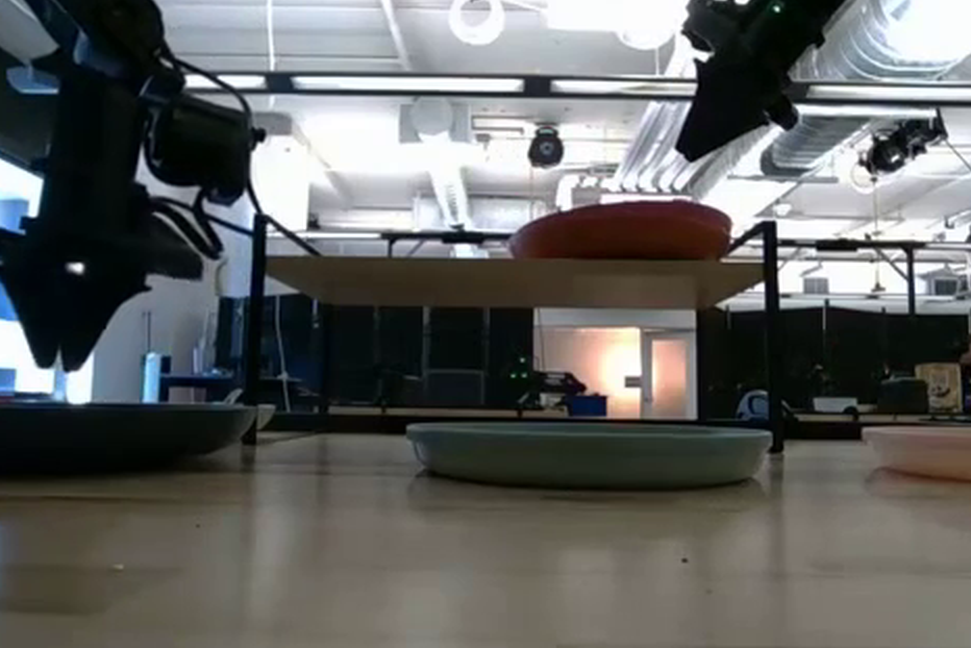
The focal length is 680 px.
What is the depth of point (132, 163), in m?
0.500
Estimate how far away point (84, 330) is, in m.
0.480
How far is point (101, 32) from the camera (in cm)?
47.8
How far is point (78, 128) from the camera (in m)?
0.473
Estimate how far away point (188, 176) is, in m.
0.526
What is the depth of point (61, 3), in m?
0.465
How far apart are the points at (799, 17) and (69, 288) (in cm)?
59.4
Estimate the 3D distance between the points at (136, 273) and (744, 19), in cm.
53.6
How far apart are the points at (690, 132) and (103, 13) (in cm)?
47.3
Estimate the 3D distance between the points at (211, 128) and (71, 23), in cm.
10.8
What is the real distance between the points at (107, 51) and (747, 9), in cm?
50.9
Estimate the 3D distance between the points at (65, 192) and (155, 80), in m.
0.103
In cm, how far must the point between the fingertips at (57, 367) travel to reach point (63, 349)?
2.3
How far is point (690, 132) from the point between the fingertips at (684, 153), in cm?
2.5
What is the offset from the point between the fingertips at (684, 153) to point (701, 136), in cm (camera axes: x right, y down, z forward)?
0.8, -0.8, -2.7
